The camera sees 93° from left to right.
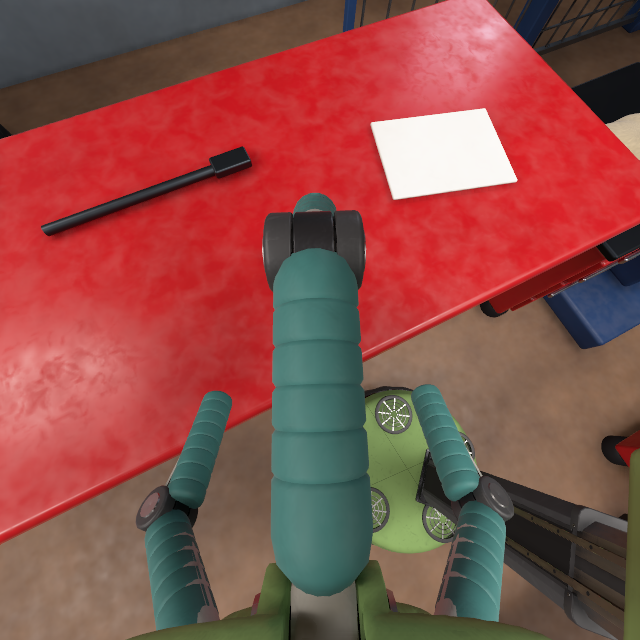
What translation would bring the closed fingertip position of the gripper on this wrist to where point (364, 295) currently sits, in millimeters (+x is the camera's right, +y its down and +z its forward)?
(85, -59, 447)

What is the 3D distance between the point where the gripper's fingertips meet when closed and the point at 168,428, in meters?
0.476

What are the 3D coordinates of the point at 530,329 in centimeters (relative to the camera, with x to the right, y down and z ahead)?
(102.0, 4.6, 147.6)

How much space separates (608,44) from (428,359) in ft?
8.575

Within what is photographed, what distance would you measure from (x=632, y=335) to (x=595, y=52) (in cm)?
199.0

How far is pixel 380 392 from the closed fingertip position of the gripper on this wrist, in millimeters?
1117

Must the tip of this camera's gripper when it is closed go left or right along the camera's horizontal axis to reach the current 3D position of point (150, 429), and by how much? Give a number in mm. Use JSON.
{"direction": "left", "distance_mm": 279}

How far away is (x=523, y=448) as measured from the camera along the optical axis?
1320mm

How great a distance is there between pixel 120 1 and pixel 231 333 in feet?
7.799

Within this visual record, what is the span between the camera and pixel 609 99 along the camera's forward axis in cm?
103.3

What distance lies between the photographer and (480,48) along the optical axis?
2.567 feet

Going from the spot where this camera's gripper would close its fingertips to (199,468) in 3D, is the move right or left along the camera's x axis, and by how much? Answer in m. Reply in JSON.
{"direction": "left", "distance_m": 0.045}

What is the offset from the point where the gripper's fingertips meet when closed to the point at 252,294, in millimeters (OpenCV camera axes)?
(-127, -61, 441)

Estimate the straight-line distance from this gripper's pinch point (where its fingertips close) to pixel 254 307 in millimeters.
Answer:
452

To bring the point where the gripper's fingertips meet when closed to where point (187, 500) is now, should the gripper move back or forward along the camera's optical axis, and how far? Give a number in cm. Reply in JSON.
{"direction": "back", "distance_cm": 2.4}

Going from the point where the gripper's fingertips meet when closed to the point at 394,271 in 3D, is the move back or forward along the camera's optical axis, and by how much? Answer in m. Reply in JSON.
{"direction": "forward", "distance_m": 0.463}

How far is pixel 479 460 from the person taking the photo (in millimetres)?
1301

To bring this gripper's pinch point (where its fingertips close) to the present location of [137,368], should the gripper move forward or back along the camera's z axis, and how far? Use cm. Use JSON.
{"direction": "forward", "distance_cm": 39.6}

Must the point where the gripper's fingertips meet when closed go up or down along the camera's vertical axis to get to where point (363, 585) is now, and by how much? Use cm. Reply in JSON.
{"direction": "down", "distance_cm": 2.1}

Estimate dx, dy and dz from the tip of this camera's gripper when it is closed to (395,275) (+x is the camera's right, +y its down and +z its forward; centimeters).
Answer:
(14.7, -9.9, 46.0)
